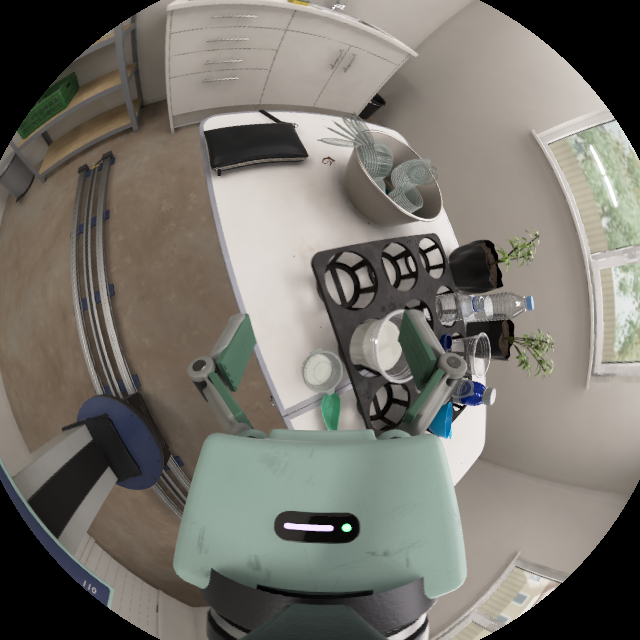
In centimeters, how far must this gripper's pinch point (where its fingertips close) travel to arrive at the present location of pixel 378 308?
19.9

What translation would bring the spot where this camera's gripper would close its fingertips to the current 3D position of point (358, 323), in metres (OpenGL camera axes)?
(0.050, -0.001, -0.164)

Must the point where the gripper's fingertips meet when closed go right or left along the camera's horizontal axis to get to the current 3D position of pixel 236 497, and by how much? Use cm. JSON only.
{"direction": "left", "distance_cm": 2.4}

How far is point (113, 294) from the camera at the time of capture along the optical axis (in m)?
0.677

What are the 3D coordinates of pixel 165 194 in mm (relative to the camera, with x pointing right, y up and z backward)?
(-812, 660, -791)

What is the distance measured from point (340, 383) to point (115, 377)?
1044mm

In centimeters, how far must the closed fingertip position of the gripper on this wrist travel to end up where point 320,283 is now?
15.4

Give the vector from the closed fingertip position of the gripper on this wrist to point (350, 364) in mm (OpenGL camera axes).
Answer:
(38, -57, -155)

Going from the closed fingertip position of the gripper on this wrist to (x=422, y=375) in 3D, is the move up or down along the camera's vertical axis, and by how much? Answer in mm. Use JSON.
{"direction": "down", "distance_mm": 24}

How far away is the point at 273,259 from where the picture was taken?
306 millimetres

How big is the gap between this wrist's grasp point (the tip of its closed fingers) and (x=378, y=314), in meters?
0.198

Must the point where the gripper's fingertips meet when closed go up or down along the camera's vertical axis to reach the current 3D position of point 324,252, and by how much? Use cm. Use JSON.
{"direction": "up", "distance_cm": 9.7}

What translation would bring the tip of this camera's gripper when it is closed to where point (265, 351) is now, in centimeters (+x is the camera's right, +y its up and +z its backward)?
(-8.1, -4.0, -15.8)

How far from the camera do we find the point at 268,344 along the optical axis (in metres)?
0.296

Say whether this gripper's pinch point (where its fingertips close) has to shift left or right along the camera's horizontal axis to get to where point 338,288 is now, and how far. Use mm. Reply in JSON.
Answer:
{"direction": "right", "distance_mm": 26}

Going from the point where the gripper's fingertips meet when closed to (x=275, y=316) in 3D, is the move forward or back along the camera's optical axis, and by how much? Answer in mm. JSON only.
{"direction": "forward", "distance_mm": 167}

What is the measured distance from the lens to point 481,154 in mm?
918

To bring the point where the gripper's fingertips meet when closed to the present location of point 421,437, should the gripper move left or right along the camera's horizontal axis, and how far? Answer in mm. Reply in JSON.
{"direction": "right", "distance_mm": 24}

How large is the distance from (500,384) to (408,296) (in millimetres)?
1943

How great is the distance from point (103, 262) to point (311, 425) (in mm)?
1159
